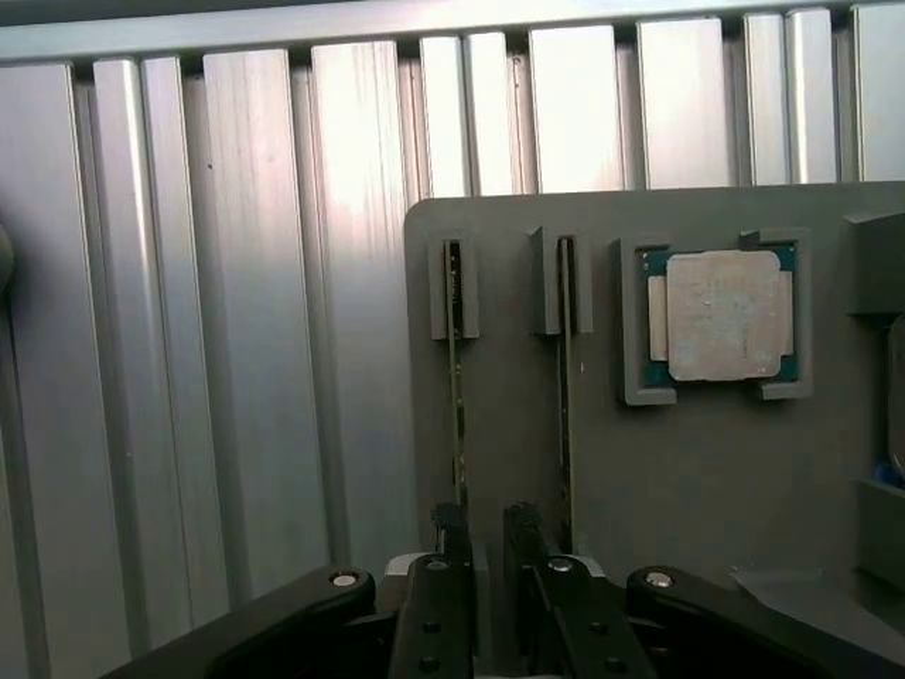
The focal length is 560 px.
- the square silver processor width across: 4 centimetres
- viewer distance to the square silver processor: 18 centimetres
